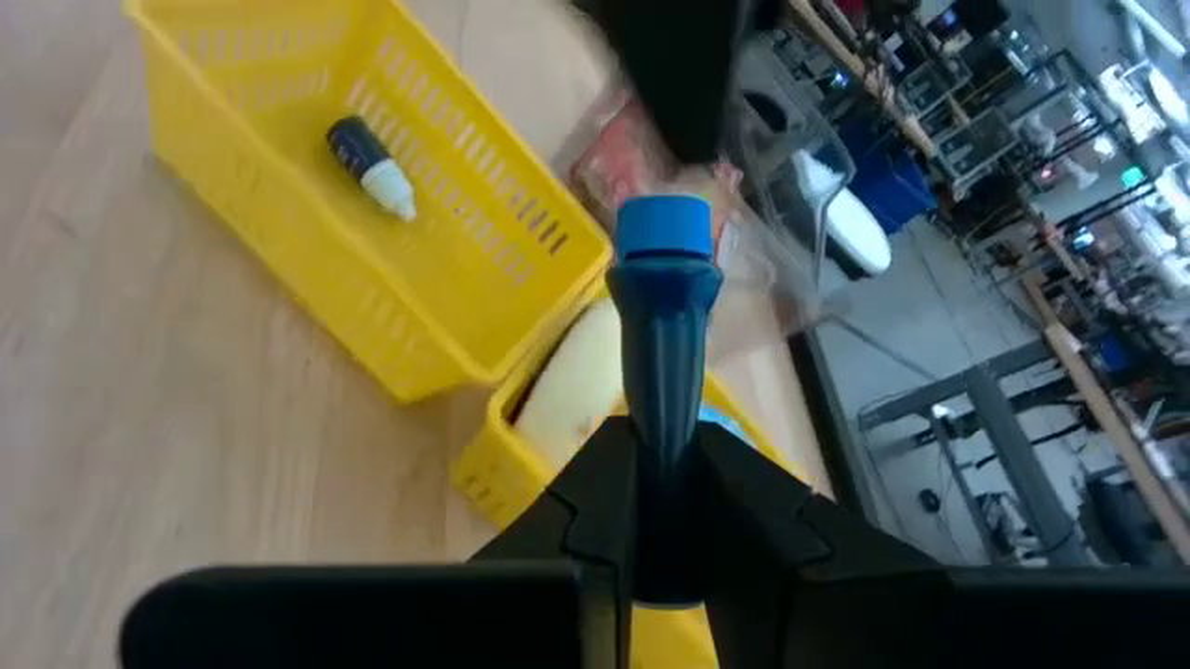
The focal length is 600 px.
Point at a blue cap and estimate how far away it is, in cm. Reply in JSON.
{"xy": [662, 222], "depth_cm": 9.3}
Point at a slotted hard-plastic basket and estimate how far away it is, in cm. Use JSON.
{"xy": [436, 290], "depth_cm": 26.4}
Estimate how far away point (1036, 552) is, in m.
2.387
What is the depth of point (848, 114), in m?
2.796
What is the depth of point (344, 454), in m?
0.204
